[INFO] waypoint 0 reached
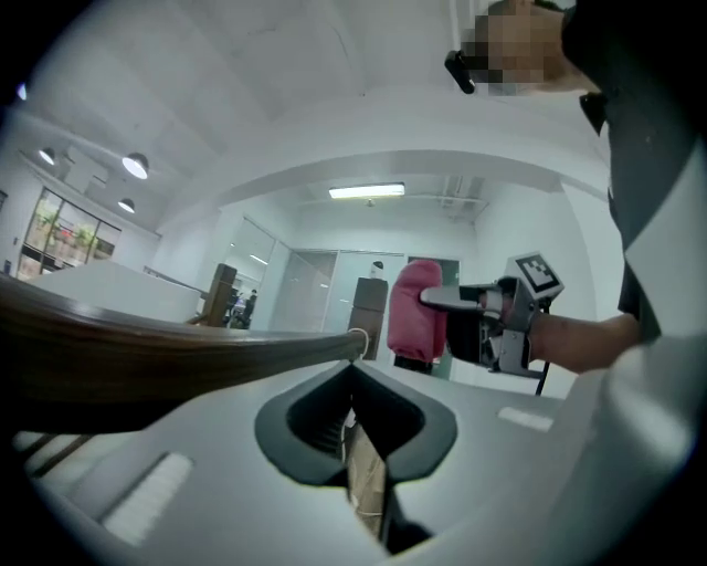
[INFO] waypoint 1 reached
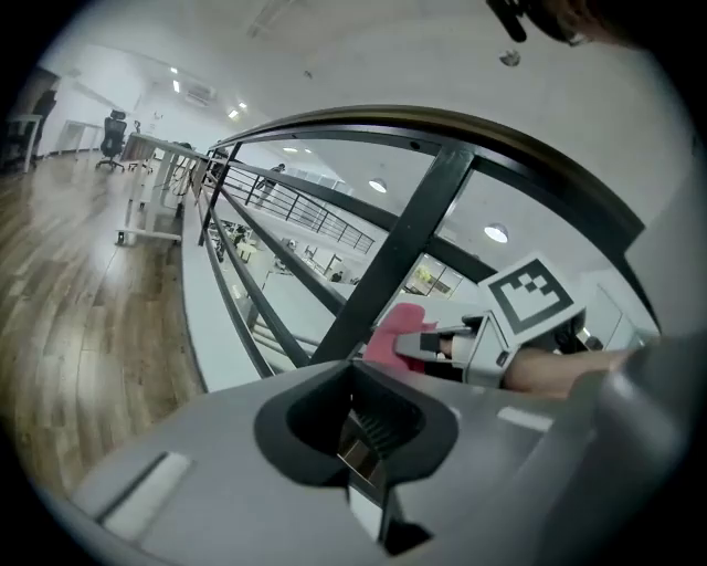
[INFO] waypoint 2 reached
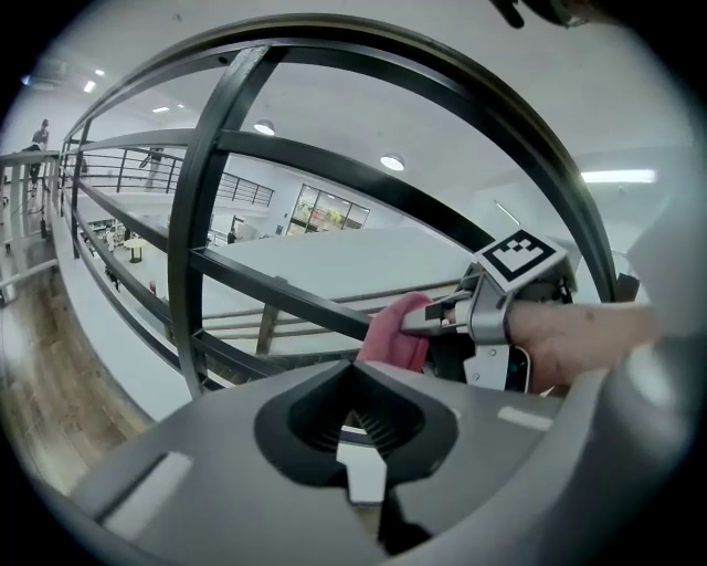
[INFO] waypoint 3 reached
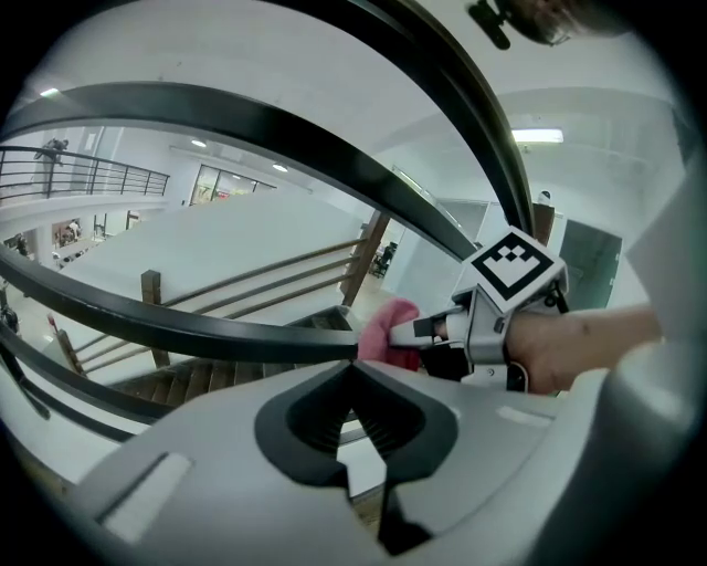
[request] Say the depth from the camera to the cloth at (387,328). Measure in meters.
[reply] Looks like 0.206m.
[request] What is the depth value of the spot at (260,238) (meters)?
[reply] Depth: 1.262m.
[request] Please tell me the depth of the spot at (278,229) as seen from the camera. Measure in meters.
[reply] Around 1.301m.
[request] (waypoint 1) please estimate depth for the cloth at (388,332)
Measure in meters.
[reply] The cloth at (388,332) sits about 0.212m away.
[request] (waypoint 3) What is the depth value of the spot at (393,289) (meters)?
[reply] The camera is 3.369m from the spot at (393,289).
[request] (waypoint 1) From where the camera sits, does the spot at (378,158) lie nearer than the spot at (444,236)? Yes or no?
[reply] Yes
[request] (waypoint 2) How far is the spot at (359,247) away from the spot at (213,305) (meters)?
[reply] Estimated: 1.978m.
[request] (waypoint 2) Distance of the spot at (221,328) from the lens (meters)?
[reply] Somewhere near 1.878m.
